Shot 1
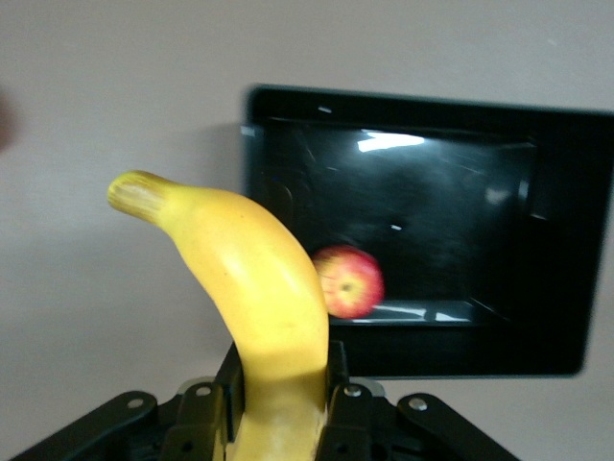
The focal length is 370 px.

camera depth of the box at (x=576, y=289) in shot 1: 36.0 cm
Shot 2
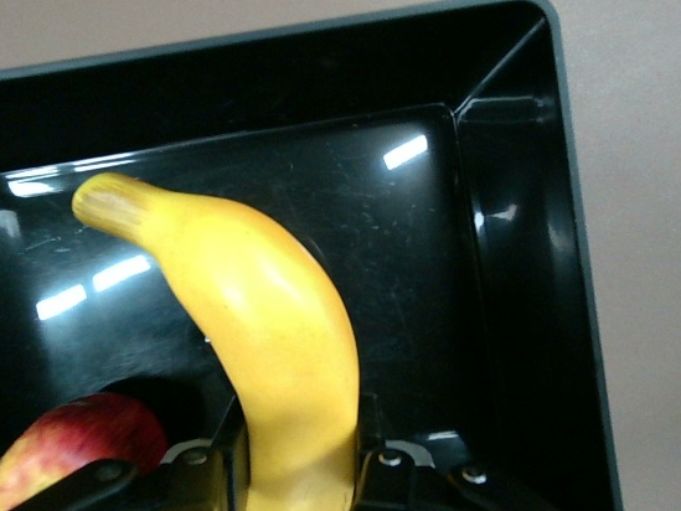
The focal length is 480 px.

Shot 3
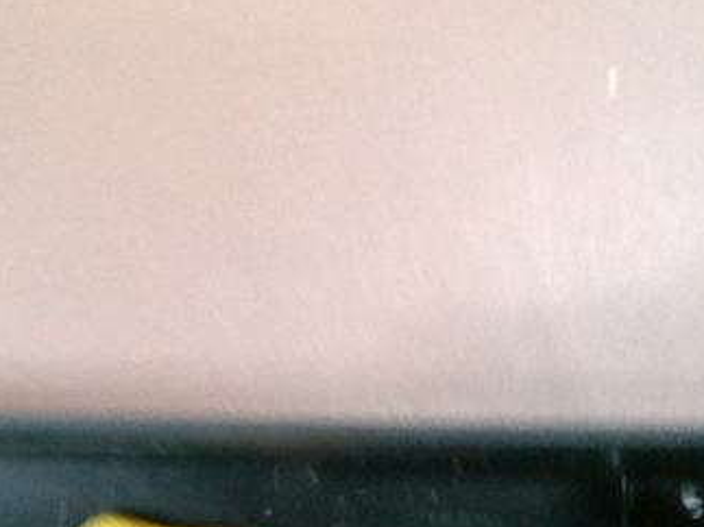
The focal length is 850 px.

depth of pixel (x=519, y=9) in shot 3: 29.3 cm
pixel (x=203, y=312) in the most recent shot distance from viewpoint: 26.2 cm
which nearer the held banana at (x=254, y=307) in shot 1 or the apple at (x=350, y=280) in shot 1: the held banana
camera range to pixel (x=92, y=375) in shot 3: 25.5 cm
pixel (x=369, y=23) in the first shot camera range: 37.3 cm
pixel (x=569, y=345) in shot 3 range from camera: 27.6 cm
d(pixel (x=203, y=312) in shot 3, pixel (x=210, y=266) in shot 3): 1.5 cm
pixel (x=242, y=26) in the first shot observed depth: 36.3 cm
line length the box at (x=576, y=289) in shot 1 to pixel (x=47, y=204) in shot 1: 53.3 cm
